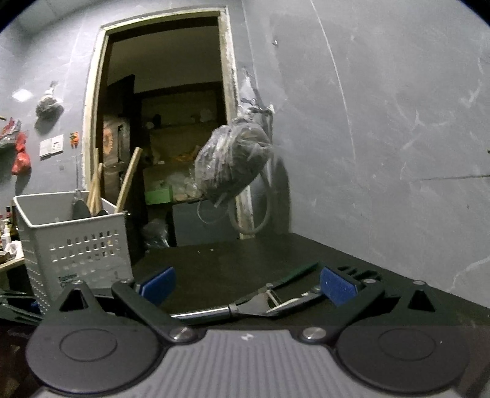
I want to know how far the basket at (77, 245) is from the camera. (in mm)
I'd say 164 millimetres.
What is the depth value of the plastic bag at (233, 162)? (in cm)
Depth: 67.6 centimetres.
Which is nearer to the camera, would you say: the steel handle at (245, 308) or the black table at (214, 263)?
The steel handle is nearer.
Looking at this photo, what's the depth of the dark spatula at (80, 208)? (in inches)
8.1 inches from the camera.
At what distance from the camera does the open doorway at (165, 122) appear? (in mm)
Roughly 2117 millimetres.
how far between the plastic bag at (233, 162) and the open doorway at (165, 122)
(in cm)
Looks like 181.3 centimetres.
